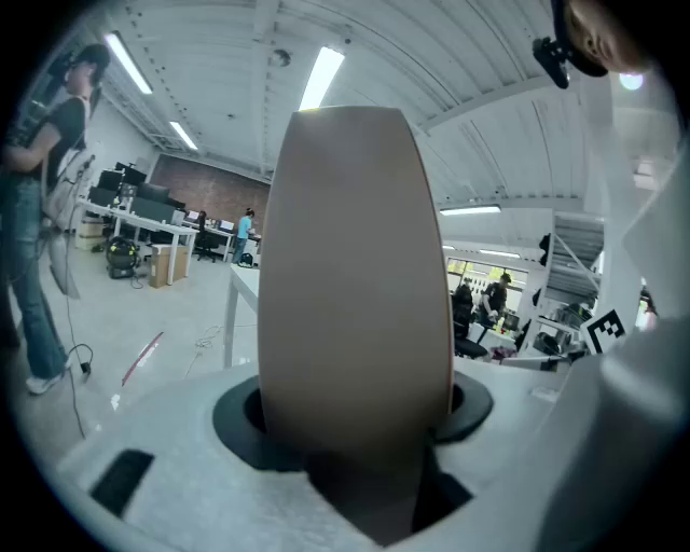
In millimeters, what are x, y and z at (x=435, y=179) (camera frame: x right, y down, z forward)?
(1588, -1747, 2561)

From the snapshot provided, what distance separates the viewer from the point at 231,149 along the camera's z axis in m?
2.992

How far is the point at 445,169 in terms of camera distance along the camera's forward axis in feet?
7.200

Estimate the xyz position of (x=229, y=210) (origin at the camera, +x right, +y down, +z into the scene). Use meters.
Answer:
(-3.439, -1.802, 3.860)

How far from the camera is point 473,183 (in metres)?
2.198

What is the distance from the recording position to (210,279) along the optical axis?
224.3cm

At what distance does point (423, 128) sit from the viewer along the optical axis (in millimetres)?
1403

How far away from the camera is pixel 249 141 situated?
2.644 m

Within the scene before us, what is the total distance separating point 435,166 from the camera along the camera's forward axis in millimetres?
2226

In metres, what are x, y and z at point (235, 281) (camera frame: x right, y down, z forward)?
(-0.560, 0.041, 0.705)

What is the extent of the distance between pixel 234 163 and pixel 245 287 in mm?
5202

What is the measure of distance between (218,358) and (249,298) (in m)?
0.870

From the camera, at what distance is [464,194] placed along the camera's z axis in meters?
2.613

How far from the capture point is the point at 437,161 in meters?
2.075

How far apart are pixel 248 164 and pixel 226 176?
0.718m
